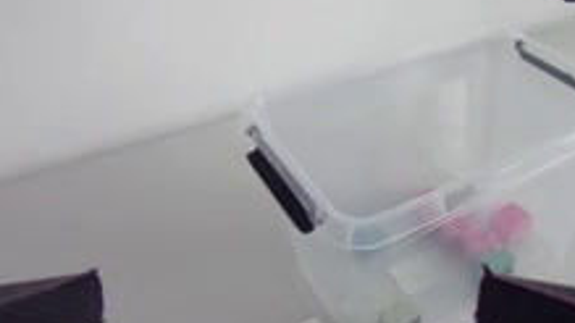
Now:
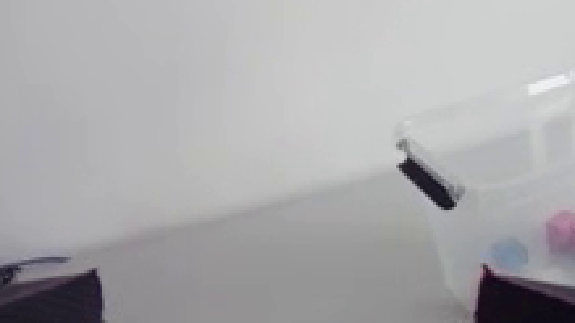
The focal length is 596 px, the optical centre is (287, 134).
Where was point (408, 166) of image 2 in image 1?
[257, 159]
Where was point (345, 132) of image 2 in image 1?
[186, 73]
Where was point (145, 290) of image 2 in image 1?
out of view
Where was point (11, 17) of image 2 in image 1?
out of view
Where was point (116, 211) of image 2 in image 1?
out of view
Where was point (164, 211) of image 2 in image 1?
out of view
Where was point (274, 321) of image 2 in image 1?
[114, 310]
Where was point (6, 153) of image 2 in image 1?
out of view
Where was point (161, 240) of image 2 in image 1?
out of view
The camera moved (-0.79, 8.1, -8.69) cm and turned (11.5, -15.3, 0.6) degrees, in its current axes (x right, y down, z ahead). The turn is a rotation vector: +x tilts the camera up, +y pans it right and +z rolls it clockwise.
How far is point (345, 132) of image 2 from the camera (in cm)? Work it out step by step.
In image 1: (186, 73)
Lens distortion: small
With the camera's turn undone = (186, 73) rotated by (-11.5, 15.3, -0.6) degrees = (347, 194)
Disparity in y = 194 - 132 = 62 px
Pixels from centre = 194 - 134 = 60 px
Depth = (focal length * move down - pixels from centre * move ahead) / disparity = (596 * 8.1 - 60 * (-8.69)) / 62 = (4827.6 - (-521.4)) / 62 = 5349 / 62 = 86.3 cm
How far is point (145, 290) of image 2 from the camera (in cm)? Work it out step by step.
In image 1: out of view, so can't triangulate
Depth by eye ~ 73.0 cm
